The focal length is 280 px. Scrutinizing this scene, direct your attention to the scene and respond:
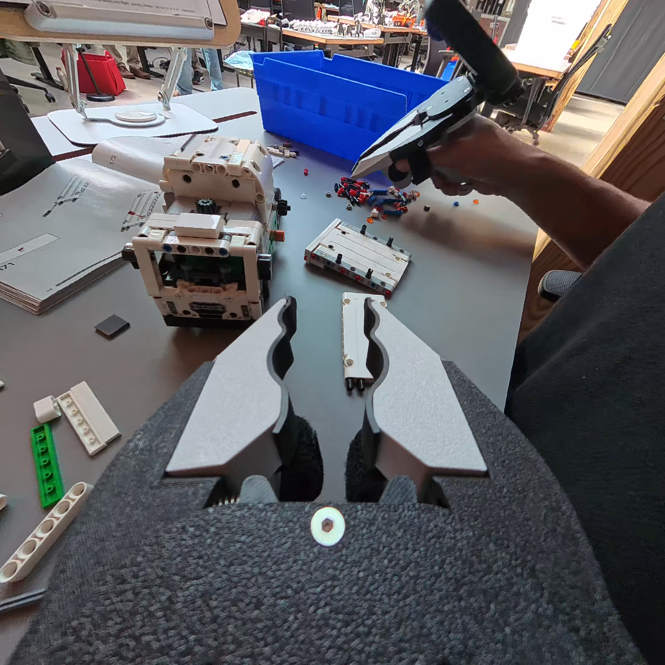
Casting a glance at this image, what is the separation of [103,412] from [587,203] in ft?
1.567

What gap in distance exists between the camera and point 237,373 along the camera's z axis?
89 millimetres

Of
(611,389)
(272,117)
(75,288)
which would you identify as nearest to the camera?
(611,389)

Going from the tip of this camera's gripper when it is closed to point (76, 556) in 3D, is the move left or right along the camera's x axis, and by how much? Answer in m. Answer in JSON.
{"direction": "left", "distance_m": 0.045}

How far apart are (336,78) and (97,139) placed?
1.186 feet

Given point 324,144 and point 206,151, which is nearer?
point 206,151

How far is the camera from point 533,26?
2.663m

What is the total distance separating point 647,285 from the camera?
0.539 ft

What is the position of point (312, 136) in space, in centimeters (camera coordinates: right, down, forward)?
(-3.5, -34.1, 48.4)

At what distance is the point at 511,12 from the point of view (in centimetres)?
474.1

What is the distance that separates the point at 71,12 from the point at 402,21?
190.08 inches

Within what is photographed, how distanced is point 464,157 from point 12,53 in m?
4.372

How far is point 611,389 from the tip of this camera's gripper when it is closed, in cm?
16.0

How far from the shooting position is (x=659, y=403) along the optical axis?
5.11 inches

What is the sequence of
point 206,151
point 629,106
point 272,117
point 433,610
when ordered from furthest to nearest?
point 629,106, point 272,117, point 206,151, point 433,610

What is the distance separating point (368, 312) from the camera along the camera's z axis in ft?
0.419

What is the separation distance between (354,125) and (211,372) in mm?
485

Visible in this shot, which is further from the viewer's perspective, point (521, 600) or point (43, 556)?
point (43, 556)

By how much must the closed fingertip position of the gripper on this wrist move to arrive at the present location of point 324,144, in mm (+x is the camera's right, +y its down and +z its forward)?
(-13, -311, 330)

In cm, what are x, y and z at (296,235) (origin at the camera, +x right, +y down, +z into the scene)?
(-4.1, -11.0, 31.6)

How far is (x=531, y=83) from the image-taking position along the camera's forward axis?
2.433 meters

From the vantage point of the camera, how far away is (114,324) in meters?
0.208

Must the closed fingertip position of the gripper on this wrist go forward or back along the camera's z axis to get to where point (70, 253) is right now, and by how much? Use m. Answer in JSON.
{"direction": "forward", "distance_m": 0.094}

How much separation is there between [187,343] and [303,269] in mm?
127

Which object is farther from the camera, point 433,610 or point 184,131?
point 184,131

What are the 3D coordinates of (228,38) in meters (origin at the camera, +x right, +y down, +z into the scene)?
(-0.161, -0.453, 0.430)

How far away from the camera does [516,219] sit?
405 mm
